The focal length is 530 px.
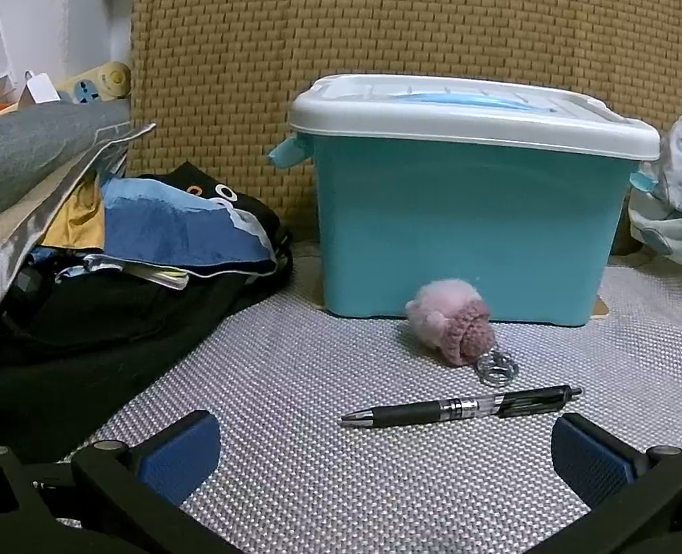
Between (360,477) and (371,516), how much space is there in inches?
1.02

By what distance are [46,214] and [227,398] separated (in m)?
0.194

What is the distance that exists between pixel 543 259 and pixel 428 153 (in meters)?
0.117

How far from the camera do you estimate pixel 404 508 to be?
22.1 centimetres

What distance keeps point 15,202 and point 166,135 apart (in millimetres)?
256

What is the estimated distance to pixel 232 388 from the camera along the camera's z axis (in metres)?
0.312

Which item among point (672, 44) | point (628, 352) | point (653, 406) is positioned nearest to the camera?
point (653, 406)

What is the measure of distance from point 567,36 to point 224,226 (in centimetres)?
44.4

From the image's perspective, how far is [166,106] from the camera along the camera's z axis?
580 millimetres

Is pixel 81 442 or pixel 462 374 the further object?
pixel 462 374

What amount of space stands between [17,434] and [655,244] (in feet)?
1.827

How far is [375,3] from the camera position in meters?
0.538

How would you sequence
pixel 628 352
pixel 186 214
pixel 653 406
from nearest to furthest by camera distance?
pixel 653 406
pixel 628 352
pixel 186 214

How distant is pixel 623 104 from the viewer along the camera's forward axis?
547 millimetres

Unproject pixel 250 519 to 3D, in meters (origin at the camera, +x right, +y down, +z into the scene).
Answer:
(-0.042, 0.106, 0.214)

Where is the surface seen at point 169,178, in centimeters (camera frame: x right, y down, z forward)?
(-17.3, -9.9, 50.5)

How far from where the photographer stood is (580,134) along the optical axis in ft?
0.996

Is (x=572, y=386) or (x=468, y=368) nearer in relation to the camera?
(x=572, y=386)

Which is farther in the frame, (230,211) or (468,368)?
(230,211)

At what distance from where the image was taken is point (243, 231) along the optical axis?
447mm

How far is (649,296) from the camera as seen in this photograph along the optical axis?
1.442 feet

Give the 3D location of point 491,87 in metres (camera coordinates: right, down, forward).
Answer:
(0.138, -0.178, 0.459)

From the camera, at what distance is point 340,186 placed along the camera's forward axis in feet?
1.167
